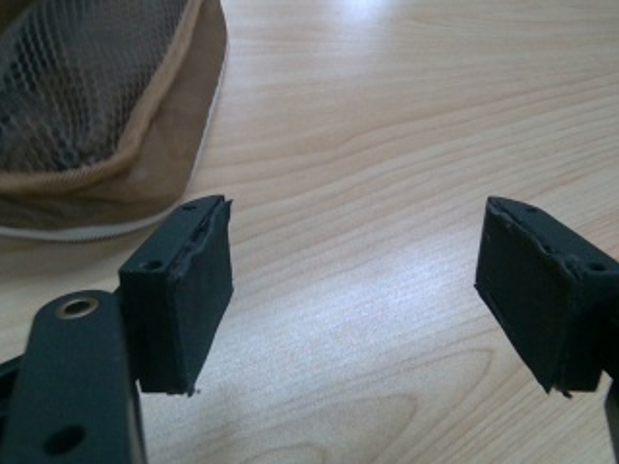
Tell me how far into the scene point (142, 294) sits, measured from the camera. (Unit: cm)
approximately 7 centimetres
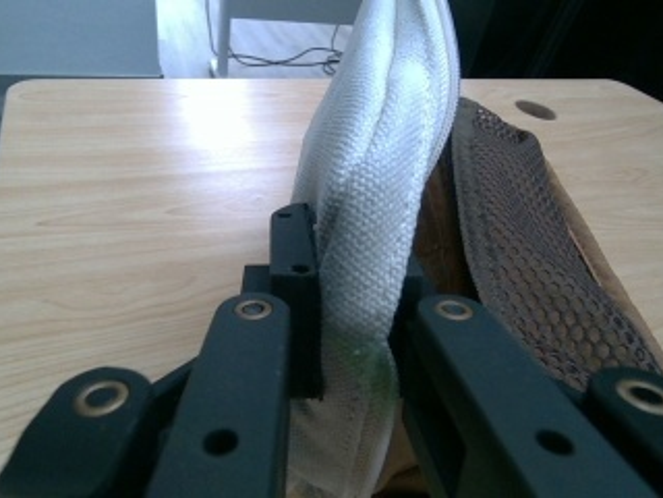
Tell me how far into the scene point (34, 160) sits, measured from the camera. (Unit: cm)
approximately 30 centimetres
